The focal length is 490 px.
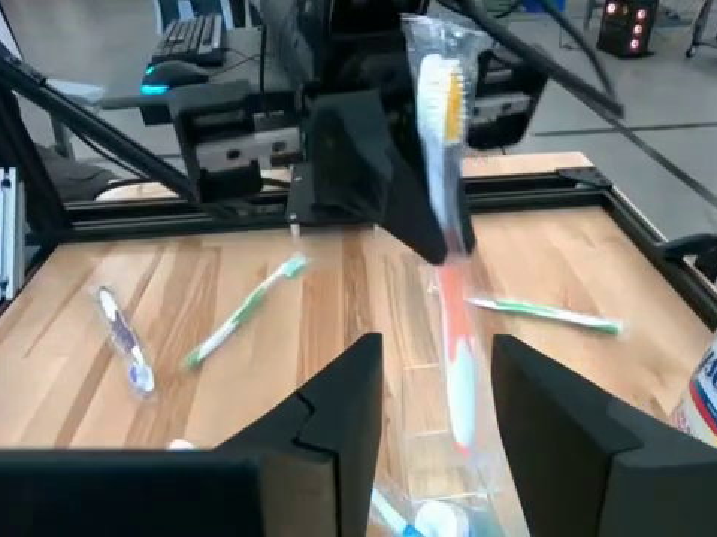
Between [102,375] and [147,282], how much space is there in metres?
0.14

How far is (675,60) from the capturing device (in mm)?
4313

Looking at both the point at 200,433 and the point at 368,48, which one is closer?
the point at 368,48

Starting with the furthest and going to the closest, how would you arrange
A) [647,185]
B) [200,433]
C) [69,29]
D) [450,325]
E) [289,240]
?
[69,29] → [647,185] → [289,240] → [200,433] → [450,325]

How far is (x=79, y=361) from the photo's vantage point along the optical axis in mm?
475

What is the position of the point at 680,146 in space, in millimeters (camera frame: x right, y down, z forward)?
(1996, -755, 2859)

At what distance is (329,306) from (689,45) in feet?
18.88

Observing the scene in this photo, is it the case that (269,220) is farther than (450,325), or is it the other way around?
(269,220)

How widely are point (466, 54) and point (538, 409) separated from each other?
13.6cm

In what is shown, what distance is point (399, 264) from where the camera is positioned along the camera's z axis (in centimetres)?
56.9

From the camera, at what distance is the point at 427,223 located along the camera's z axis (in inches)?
7.42

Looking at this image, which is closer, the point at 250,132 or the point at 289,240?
the point at 250,132

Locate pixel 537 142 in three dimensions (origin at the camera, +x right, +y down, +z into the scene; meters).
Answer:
(1.150, -0.811, 3.045)

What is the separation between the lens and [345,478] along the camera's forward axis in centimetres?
6.5

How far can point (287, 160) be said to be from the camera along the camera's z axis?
22.7 cm

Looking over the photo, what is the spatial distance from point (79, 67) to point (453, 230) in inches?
166.57

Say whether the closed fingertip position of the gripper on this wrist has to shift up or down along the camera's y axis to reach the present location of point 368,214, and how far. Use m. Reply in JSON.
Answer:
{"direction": "up", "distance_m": 0.044}

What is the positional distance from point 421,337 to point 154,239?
1.258 feet

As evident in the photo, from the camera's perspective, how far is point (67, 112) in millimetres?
554

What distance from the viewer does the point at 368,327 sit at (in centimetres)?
48.8

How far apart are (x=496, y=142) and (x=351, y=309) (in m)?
0.28

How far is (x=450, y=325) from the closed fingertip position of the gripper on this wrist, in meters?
0.09

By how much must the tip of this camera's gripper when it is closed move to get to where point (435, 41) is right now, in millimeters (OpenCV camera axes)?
(10, -102, 66)

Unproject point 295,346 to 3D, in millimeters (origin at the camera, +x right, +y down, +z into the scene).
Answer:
(-60, 76, 472)

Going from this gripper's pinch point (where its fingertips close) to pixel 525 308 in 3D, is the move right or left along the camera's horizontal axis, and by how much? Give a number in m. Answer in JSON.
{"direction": "right", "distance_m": 0.153}

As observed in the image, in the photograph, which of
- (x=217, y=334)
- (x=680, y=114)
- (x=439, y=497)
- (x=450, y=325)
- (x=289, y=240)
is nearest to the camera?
(x=450, y=325)

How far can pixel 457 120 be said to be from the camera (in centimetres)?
16.7
